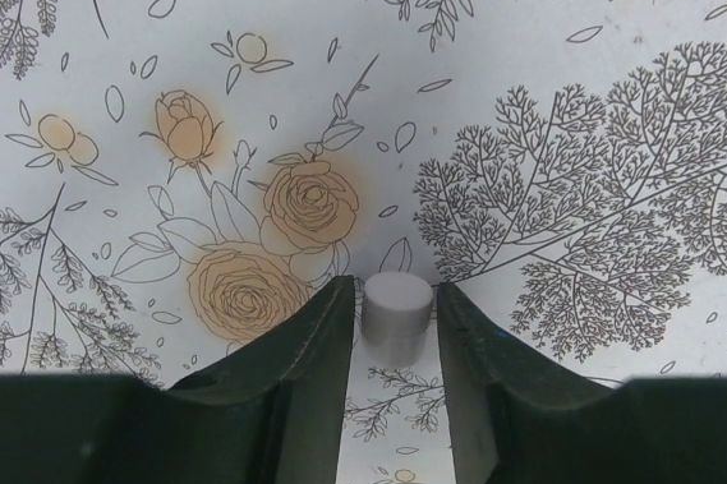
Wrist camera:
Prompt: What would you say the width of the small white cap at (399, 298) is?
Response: 19 mm

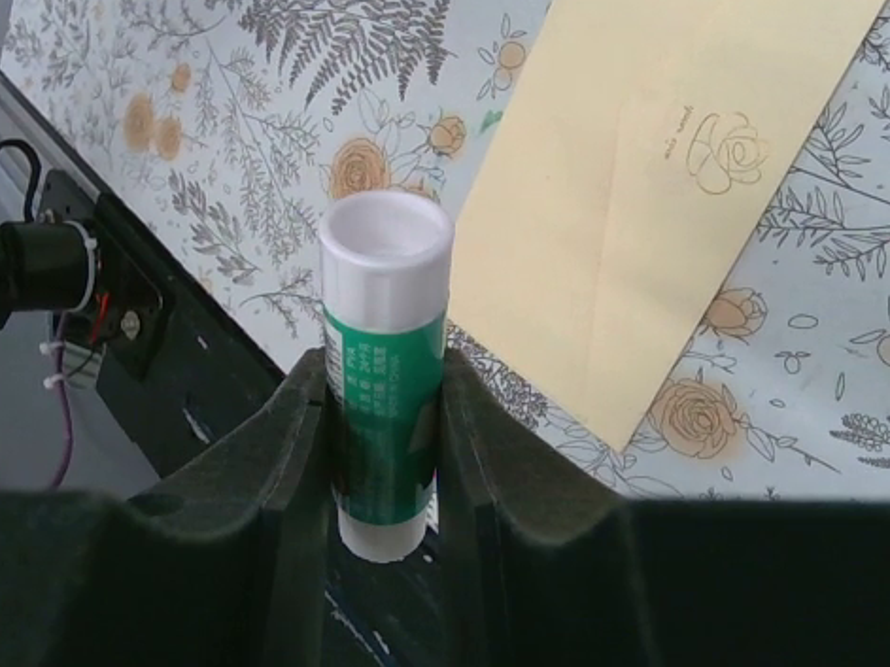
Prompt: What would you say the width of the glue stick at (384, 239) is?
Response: 17 mm

